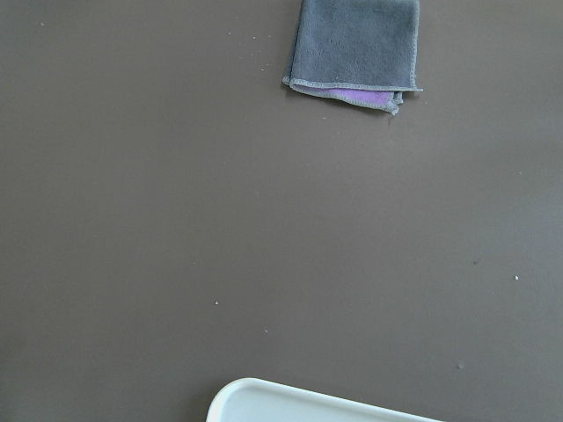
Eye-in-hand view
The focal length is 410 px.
Input: Find the depth of the spot at (338, 333). In centimetres, please. Answer in JSON.
Output: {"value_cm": 36.2}
Input: Find the depth of the spot at (160, 170). In centimetres, please. Answer in JSON.
Output: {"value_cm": 40.2}
Input: Find the depth of the spot at (339, 74). In centimetres, please. Answer in JSON.
Output: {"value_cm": 40.8}
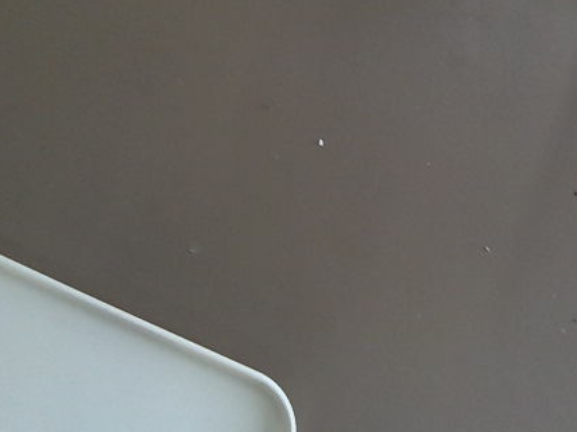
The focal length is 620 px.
Input: Find the depth of the spot at (535, 425). In centimetres, please. Answer in JSON.
Output: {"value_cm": 33.7}
Input: Find the depth of the spot at (297, 69). In centimetres, please. Answer in JSON.
Output: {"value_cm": 36.1}
Input: Find the depth of the spot at (178, 108). In centimetres, please. Answer in JSON.
Output: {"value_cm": 36.7}
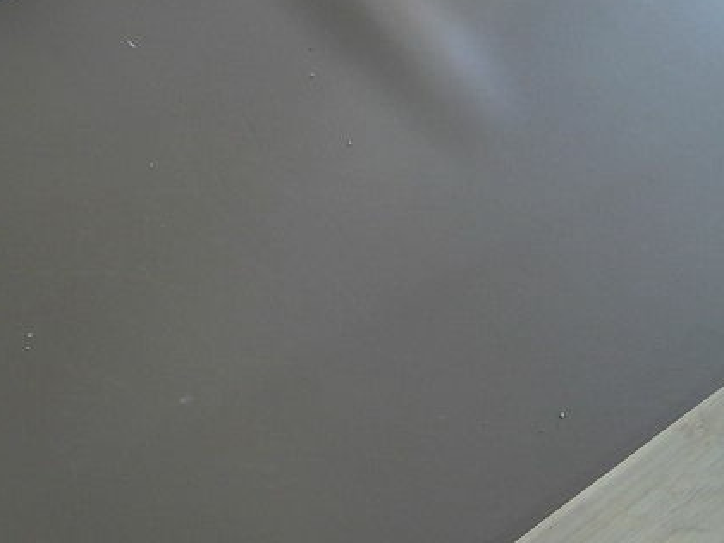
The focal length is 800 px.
Input: Find the depth of the spot at (30, 310). In centimetres, please. Answer in JSON.
Output: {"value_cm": 43.9}
Input: Find the depth of the spot at (90, 158). In centimetres, please. Answer in JSON.
Output: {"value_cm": 48.8}
Input: Find the depth of the spot at (638, 351). In centimetres, please. Answer in JSON.
Output: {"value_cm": 47.1}
